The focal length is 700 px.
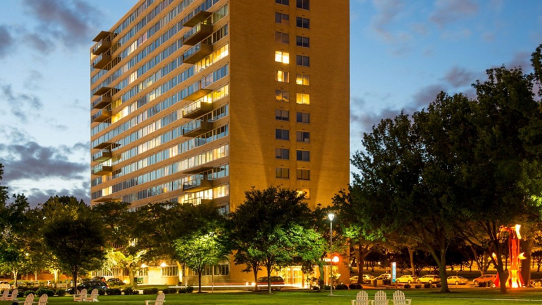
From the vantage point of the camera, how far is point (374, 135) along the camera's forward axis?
67.6m

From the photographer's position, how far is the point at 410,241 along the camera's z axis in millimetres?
80108

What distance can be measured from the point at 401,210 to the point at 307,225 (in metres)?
12.9

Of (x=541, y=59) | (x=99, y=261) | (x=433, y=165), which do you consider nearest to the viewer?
(x=541, y=59)

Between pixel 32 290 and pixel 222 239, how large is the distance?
19.8 m

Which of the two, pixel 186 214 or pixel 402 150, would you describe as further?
pixel 186 214

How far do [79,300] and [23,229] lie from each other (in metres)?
28.4

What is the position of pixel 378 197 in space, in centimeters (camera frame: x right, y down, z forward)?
(966, 403, 6340)

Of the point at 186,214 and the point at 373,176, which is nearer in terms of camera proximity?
the point at 373,176

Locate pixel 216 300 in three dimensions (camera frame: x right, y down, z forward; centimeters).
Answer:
(-380, 1033, 4866)

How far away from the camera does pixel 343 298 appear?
50396mm

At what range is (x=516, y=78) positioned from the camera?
170 feet

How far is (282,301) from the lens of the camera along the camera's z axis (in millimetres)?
44961

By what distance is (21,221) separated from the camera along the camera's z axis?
246 feet

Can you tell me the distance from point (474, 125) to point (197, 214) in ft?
108

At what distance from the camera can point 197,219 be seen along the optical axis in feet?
247

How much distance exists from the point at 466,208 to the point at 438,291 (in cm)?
1290

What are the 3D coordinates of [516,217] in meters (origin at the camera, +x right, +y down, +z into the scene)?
(19.60, 5.16, 56.54)

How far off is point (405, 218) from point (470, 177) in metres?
7.95

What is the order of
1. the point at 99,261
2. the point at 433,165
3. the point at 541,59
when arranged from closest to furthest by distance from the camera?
the point at 541,59
the point at 433,165
the point at 99,261

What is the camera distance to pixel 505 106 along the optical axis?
52718mm

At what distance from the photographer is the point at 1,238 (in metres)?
75.0
